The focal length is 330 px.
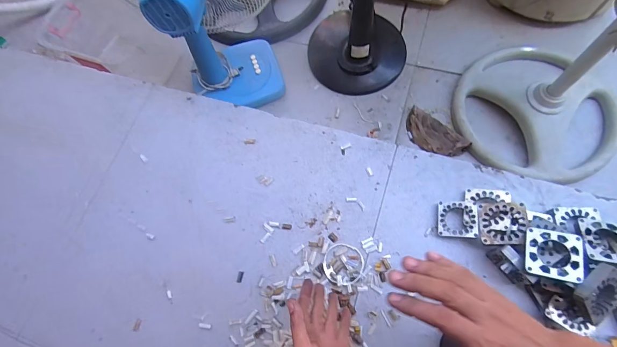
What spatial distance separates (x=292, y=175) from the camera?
0.69 metres

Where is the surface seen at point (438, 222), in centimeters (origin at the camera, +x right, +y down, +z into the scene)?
(24.8, 9.3, 62.4)

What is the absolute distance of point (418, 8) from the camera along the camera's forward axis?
106.7 cm

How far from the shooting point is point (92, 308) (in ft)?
2.10

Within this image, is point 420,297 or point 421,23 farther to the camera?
point 421,23

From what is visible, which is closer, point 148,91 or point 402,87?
point 148,91

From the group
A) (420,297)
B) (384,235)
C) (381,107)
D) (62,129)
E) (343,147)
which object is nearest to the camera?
(420,297)

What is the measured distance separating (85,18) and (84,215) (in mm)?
706

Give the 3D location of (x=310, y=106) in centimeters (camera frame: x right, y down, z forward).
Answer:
(0.6, -19.7, 96.7)

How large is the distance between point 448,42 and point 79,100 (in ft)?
3.42

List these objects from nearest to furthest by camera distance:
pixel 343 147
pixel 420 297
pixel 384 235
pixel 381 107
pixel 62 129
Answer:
pixel 420 297, pixel 384 235, pixel 343 147, pixel 62 129, pixel 381 107

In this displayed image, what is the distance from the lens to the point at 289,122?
0.74m

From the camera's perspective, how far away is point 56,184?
0.72 m

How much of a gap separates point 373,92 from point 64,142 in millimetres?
808

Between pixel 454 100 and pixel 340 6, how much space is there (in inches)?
19.50

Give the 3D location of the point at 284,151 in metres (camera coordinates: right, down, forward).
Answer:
(-0.053, -0.047, 0.708)

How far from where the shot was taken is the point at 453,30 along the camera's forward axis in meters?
1.03

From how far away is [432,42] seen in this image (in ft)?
3.33

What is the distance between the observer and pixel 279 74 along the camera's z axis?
98.6 cm

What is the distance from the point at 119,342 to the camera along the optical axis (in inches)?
24.42

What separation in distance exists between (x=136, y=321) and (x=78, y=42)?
3.002ft

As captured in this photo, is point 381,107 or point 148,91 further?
point 381,107

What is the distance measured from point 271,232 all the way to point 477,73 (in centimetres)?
73.1
